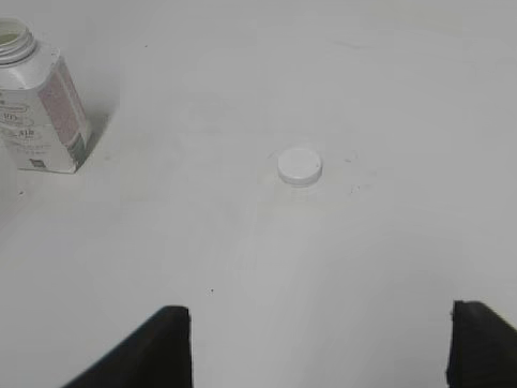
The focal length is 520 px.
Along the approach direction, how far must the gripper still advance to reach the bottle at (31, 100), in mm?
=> Something like 309 millimetres.
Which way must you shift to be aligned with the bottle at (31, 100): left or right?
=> Left!
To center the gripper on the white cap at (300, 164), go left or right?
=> Left, judging by the image.
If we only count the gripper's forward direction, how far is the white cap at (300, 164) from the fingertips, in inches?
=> Looks like 13.8 inches.
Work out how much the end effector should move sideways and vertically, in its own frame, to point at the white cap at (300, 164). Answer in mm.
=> Move the gripper 14 millimetres left and 64 millimetres down.
